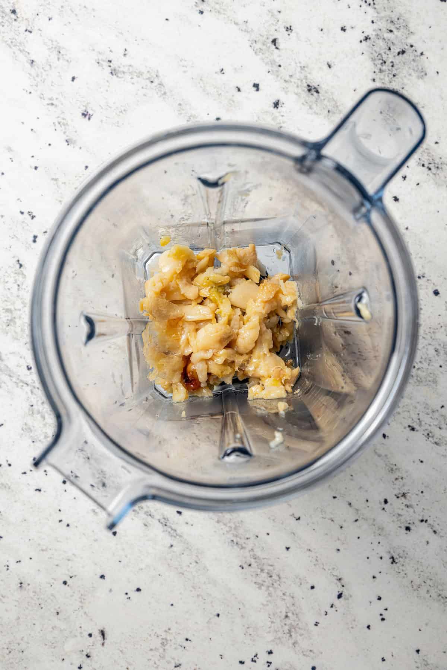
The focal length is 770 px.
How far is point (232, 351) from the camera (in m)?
0.377
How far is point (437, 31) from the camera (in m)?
0.434
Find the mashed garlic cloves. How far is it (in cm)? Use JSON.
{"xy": [218, 323], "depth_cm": 37.3}
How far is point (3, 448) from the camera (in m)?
0.440
